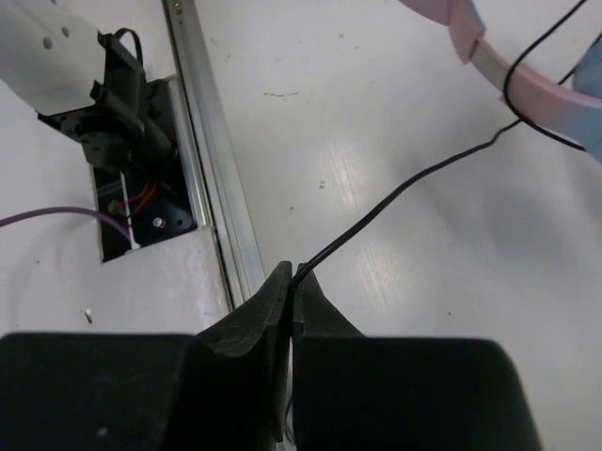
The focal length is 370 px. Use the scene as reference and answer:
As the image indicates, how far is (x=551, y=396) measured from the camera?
309 millimetres

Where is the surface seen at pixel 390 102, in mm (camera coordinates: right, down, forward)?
(89, -131, 403)

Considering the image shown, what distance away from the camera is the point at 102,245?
408mm

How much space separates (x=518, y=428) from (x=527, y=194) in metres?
0.39

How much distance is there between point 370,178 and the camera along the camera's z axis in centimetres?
38.4

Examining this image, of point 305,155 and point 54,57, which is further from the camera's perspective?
point 305,155

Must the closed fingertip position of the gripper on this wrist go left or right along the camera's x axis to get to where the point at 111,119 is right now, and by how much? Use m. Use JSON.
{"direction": "left", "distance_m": 0.154}

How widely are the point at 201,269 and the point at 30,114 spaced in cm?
32.7

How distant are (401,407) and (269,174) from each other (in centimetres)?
38.3

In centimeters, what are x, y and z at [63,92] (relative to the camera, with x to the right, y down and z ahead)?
(-17.6, -9.4, 26.2)

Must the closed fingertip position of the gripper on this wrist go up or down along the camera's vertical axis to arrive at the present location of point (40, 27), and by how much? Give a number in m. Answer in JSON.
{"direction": "up", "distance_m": 0.142}

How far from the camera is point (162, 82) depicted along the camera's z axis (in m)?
0.45

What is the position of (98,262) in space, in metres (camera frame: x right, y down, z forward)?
(-0.232, 0.044, 0.403)

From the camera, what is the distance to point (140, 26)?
1.562 ft

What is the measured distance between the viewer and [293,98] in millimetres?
423

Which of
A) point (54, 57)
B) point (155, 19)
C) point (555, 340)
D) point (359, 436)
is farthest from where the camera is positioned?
point (155, 19)

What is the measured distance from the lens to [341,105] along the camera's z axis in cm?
41.1

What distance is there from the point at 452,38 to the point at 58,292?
1.465ft

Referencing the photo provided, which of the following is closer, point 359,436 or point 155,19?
point 359,436

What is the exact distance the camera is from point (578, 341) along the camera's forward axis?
12.49 inches

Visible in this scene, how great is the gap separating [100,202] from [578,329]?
502mm

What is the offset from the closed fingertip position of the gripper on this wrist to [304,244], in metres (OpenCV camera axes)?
(0.001, 0.003, 0.227)

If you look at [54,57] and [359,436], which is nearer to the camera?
[359,436]

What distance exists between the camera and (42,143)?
457mm

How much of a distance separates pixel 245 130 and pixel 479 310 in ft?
1.01

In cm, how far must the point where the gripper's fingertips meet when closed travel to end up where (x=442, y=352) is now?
11.8

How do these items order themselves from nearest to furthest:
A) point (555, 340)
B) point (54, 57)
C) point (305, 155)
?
point (54, 57) → point (555, 340) → point (305, 155)
